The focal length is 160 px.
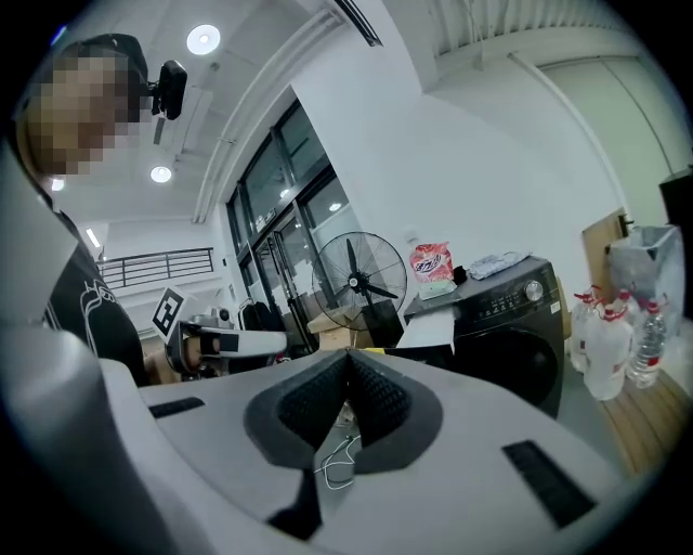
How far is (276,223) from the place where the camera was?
8.945 feet

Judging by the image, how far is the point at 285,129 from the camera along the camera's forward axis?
2.58 m

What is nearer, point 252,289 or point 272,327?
point 272,327

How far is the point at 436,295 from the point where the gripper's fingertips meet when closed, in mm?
689

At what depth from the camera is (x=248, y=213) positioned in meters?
3.52

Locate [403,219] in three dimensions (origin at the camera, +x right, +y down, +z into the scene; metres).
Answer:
(0.462, -0.449, 1.305)

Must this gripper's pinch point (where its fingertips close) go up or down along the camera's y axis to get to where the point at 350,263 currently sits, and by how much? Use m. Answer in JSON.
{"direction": "up", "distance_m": 0.123}

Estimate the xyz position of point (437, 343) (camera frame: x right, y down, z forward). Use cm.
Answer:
(25.8, 20.3, 41.6)

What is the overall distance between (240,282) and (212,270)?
1.46 m

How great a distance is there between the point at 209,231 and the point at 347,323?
222.40 inches

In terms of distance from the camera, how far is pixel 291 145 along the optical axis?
8.284ft

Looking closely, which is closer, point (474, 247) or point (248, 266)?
point (474, 247)

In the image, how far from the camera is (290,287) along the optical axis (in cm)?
272.8

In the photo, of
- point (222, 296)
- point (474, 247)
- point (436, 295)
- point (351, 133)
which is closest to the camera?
point (436, 295)

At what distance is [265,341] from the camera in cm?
15.7

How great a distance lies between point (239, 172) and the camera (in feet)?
11.07

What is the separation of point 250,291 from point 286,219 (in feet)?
7.35

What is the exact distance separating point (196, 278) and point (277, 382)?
18.726 feet

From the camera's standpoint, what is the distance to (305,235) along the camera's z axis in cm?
231.5

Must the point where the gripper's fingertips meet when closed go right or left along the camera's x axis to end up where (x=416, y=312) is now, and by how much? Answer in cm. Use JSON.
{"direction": "right", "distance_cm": 28.4}

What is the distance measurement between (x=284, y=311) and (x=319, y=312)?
100.0 centimetres

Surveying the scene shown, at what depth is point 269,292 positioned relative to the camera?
324.2cm

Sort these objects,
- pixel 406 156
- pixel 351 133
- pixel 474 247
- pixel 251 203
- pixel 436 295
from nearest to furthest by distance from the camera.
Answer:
pixel 436 295 → pixel 474 247 → pixel 406 156 → pixel 351 133 → pixel 251 203

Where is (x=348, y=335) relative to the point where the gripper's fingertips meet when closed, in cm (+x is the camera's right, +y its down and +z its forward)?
(0.2, 57.5, 146.9)

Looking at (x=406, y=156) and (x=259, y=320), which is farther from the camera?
(x=259, y=320)

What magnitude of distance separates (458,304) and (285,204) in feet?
8.85

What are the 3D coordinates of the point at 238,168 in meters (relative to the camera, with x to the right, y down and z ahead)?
(-2.759, -2.619, 3.240)
